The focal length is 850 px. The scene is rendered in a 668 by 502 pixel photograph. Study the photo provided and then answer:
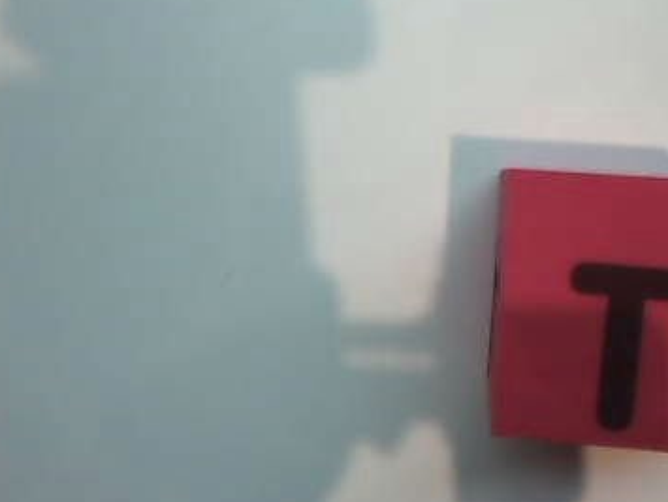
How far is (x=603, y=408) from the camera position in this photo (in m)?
0.151

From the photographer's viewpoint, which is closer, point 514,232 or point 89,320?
point 514,232

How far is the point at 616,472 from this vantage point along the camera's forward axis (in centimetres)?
20.6

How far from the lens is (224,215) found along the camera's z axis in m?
0.217

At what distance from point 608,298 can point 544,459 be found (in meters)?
0.073

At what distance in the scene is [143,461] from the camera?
0.227m

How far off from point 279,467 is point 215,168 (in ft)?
0.254

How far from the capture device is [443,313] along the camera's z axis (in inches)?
8.26

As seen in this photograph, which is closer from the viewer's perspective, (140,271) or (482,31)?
(482,31)

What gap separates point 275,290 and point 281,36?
0.063 meters

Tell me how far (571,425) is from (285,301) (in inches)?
3.40

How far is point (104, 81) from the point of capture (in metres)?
0.219

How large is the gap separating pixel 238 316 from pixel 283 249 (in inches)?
0.82

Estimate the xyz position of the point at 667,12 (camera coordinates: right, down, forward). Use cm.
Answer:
(7.8, -5.6, 19.3)

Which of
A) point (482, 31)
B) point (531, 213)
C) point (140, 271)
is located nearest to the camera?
point (531, 213)

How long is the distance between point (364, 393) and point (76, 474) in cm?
7.8

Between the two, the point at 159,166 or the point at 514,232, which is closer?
the point at 514,232

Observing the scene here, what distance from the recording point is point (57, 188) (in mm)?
224

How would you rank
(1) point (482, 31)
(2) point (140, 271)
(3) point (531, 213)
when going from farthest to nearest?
1. (2) point (140, 271)
2. (1) point (482, 31)
3. (3) point (531, 213)

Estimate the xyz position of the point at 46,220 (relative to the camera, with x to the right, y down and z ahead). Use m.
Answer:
(-0.072, -0.008, 0.225)

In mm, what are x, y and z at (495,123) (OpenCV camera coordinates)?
(39, -31, 203)

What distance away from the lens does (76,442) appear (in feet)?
0.753

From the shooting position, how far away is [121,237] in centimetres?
22.2
